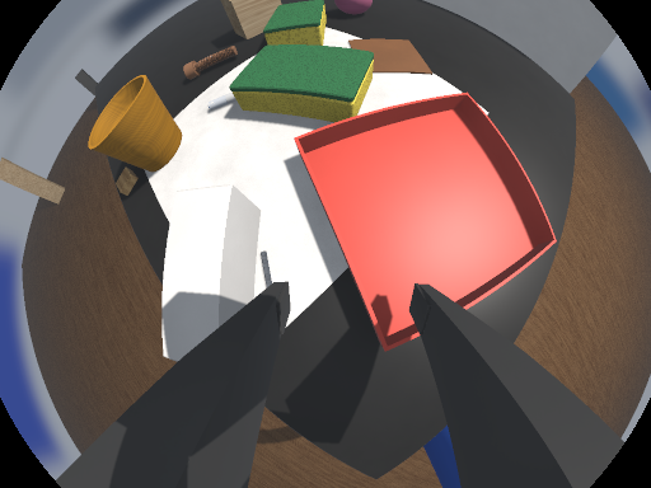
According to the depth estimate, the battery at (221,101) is 0.175 m from the camera.
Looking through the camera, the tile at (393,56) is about 0.175 m away.
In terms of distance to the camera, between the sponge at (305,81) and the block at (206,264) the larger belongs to the sponge.
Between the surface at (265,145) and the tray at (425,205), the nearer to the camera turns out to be the tray at (425,205).
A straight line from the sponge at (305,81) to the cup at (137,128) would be 0.142 m long.
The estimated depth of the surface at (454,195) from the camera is 0.141 m.
